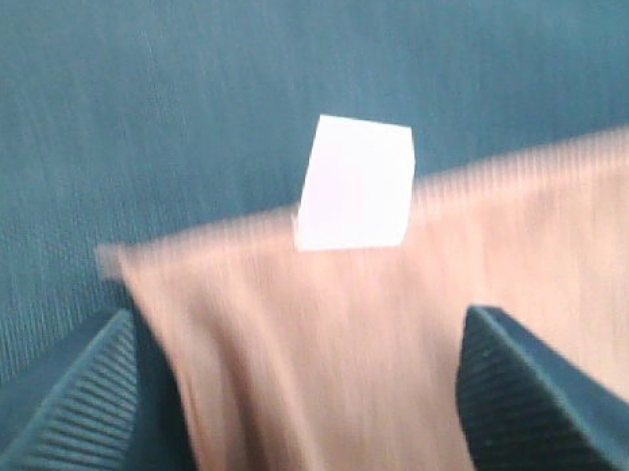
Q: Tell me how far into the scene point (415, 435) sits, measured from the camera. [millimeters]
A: 164 mm
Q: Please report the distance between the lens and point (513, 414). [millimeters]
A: 100 mm
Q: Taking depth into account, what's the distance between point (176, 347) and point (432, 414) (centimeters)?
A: 6.5 cm
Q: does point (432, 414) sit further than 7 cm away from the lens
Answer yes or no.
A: yes
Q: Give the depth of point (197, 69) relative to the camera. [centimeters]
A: 21.5 cm
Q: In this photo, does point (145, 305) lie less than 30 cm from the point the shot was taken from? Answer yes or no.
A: yes
